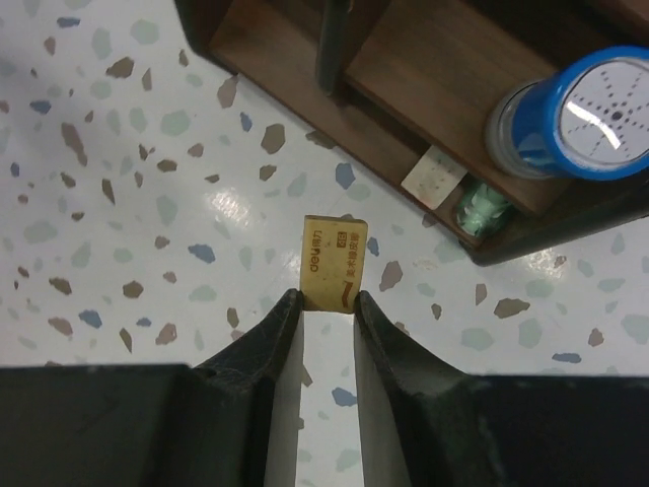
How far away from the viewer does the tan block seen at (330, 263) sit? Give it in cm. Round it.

14 centimetres

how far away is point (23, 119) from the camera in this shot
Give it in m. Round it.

0.27 metres

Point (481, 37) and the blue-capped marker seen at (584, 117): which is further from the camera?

point (481, 37)

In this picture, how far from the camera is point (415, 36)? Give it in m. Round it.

0.14 metres

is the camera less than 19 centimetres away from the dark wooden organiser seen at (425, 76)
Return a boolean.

true

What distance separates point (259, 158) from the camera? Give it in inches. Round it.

10 inches

